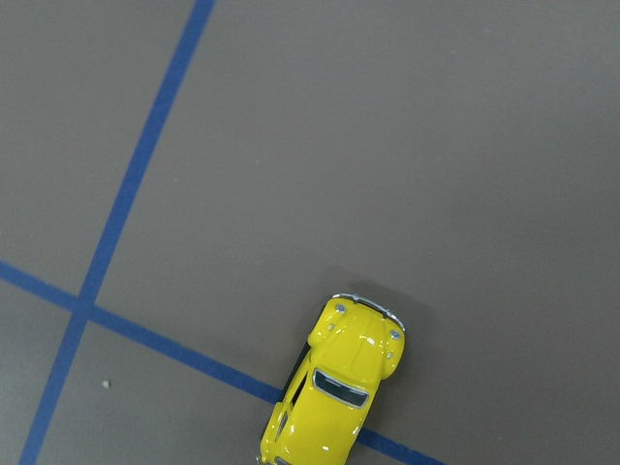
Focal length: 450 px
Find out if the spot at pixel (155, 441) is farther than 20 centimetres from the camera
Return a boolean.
True
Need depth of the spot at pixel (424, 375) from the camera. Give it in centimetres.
25.9 centimetres.
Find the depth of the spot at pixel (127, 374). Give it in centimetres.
27.0 centimetres.
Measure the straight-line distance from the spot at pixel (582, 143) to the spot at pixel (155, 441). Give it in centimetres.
29.8 centimetres.
